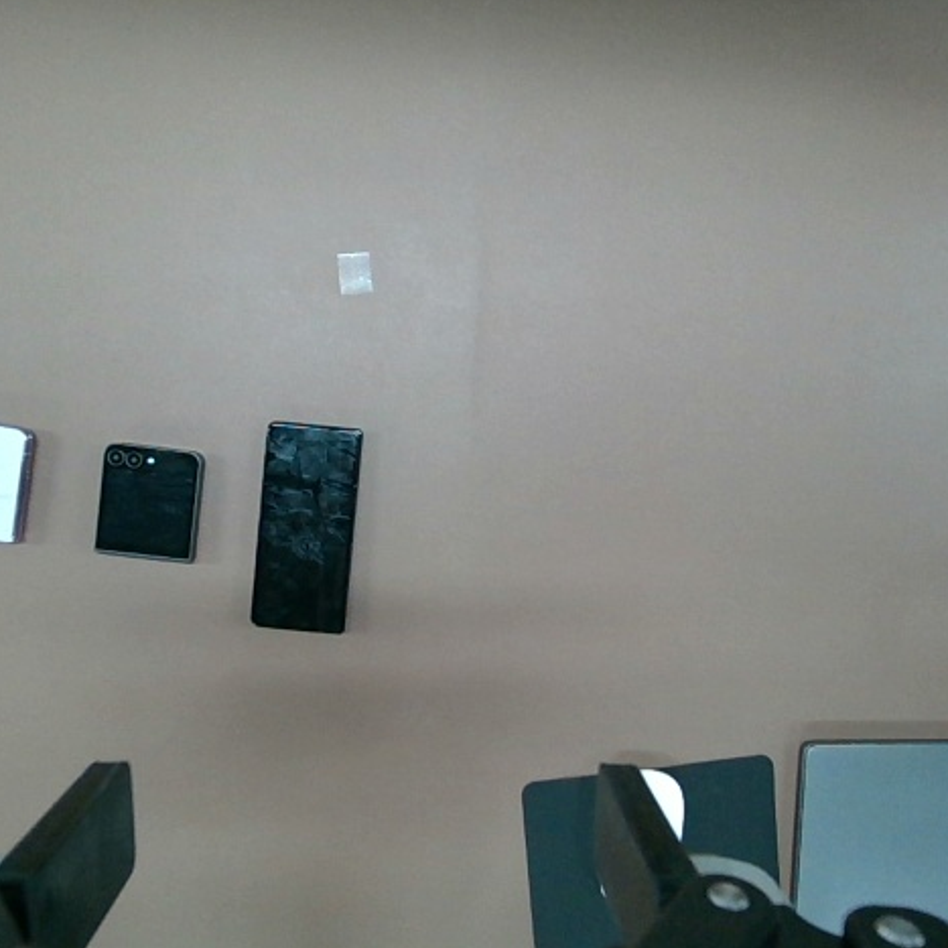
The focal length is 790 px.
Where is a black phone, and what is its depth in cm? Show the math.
Location: (313, 461)
Opposite edges: (297, 630), (315, 426)
Apparent size = sqrt((315 - 297)^2 + (630 - 426)^2) = 205 px
Real size ≈ 15.6 cm
Distance from the camera = focal length * real size / apparent size = 790 * 15.6 / 205 = 60.1 cm
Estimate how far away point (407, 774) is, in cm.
62.7
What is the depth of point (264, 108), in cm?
57.5
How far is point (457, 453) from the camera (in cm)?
60.6
